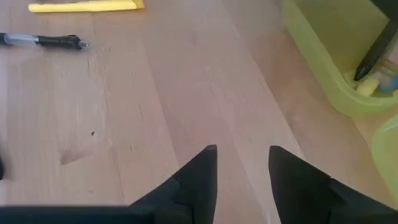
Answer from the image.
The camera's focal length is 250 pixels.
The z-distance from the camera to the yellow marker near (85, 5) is 27 centimeters.
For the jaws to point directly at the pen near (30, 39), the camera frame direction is up.
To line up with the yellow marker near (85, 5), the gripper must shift left.
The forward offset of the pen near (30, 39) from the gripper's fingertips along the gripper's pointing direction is 17 centimeters.
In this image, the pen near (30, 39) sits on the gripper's left.
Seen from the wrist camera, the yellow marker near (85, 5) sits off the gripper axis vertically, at 8 centimeters up.
